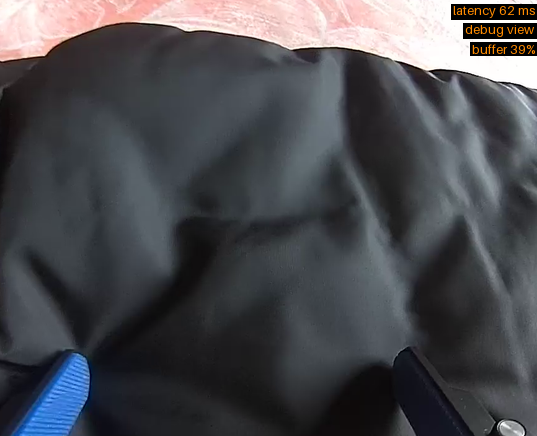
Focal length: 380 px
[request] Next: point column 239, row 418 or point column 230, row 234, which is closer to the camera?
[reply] point column 239, row 418
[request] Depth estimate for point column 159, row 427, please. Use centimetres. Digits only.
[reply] 9.1
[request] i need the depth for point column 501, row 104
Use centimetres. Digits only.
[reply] 18.8
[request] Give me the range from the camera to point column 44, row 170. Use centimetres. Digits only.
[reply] 11.2
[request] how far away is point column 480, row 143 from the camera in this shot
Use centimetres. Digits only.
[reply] 16.9
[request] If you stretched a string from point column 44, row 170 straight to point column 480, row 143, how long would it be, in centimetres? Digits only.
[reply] 19.3
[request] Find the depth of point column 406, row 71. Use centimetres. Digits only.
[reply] 18.7
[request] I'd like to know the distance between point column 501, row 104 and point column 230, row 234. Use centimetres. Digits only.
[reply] 18.1
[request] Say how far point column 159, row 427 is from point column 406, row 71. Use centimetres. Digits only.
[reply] 19.9
